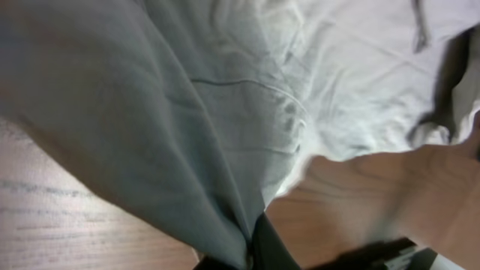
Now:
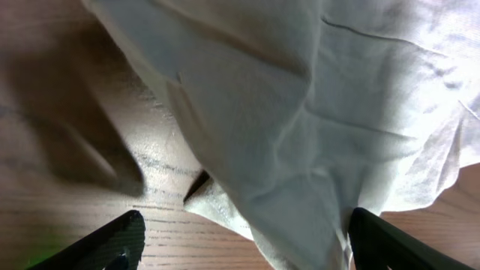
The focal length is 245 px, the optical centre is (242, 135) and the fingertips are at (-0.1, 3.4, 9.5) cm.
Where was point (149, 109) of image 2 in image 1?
[22, 147]
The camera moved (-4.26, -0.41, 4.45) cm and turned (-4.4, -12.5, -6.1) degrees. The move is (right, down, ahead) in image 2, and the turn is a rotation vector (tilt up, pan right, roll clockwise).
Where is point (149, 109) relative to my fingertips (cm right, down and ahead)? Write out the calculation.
Match in image 1: (22, 147)
Lens distortion: small
Corrected for the turn = (22, 147) rotated by (4.4, 12.5, 6.1) degrees = (104, 110)
Parallax in x = 104 - 149 = -45 px
Pixels from centre = 104 - 242 = -138 px
Depth = (focal length * move right - pixels from centre * move ahead) / parallax = (245 * (-4.26) - (-138) * 4.45) / (-45) = (-1043.7 - (-614.1)) / (-45) = -429.6 / (-45) = 9.5 cm
Right of the camera = (x - centre x) * depth / focal length = (149 - 242) * 9.5 / 245 = -3.6 cm
Down from the camera = (y - centre y) * depth / focal length = (109 - 135) * 9.5 / 245 = -1.0 cm
Offset = (right, down, depth) - fingertips = (-3.6, -1.0, 9.5) - (-0.1, 3.4, 9.5) = (-3.5, -4.4, 0.0) cm
If I closed now, would that point be between the fingertips? no
